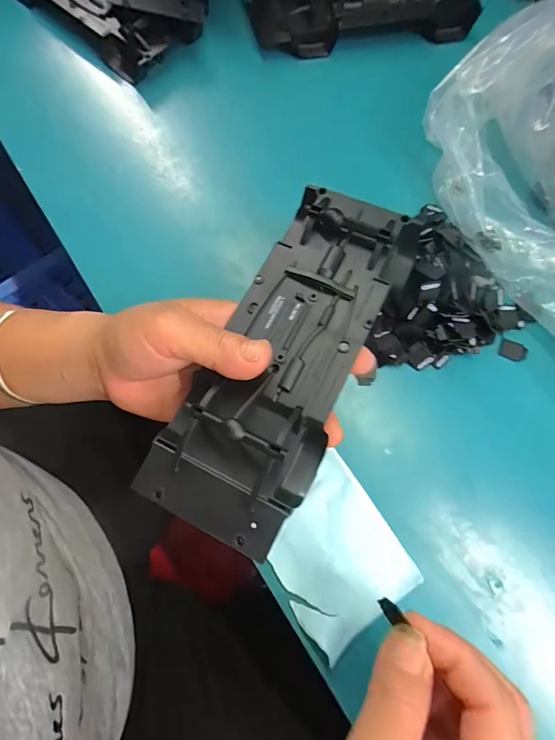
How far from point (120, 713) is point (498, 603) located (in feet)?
0.910

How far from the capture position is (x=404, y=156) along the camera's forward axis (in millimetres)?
465

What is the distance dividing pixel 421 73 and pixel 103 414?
48.1 centimetres

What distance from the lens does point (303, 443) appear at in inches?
7.75

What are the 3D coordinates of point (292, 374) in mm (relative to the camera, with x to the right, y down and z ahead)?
(7, 2, 192)

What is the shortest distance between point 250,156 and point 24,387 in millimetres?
360

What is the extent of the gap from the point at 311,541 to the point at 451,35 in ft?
1.488

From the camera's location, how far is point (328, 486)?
9.25 inches

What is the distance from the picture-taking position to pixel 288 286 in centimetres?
20.9

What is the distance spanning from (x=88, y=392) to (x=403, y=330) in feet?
0.660

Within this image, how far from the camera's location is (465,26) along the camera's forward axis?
0.356 m

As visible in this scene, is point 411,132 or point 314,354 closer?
point 314,354

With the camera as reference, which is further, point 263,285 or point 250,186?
point 250,186

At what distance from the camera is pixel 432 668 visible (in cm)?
15.6

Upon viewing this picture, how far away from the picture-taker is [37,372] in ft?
0.752

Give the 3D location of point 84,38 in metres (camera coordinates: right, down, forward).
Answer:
(-0.157, -0.270, 0.315)

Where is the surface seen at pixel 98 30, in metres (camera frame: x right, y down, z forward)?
(-0.143, -0.271, 0.308)

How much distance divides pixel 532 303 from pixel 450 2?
0.285 m

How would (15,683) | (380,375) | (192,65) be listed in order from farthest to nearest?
(192,65), (380,375), (15,683)

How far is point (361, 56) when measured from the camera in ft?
1.166

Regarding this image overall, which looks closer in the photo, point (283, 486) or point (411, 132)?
point (283, 486)

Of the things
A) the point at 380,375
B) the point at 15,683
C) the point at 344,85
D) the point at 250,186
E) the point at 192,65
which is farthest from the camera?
the point at 250,186

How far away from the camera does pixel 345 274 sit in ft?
0.686
